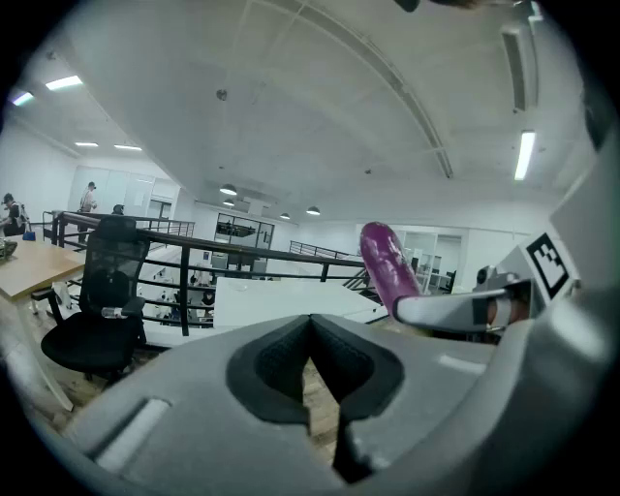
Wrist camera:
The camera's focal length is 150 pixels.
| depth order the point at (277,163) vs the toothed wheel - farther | can't see any toothed wheel |
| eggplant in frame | yep |
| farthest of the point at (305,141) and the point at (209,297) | the point at (209,297) |
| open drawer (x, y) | not in frame |
